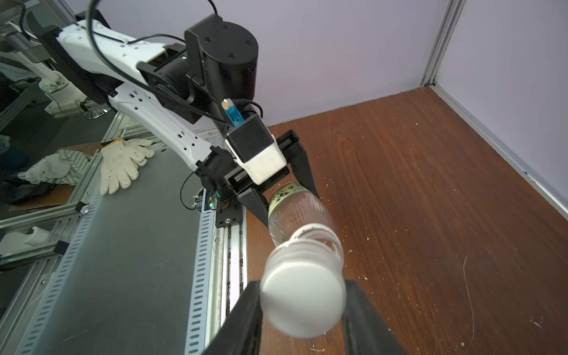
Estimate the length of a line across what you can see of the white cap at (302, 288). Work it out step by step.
Physical size ~ 3.6 cm
Opposite edges: (260, 288), (345, 288)
Size in pixels = 345 - 260 = 85 px
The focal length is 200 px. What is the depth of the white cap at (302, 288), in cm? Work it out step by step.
Depth = focal length * physical size / size in pixels = 200 * 3.6 / 85 = 8.5 cm
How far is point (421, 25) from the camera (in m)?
0.617
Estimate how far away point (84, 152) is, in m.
0.808
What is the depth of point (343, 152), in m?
0.620
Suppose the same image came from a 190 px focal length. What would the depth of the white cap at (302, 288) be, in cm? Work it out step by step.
Depth = focal length * physical size / size in pixels = 190 * 3.6 / 85 = 8.0 cm
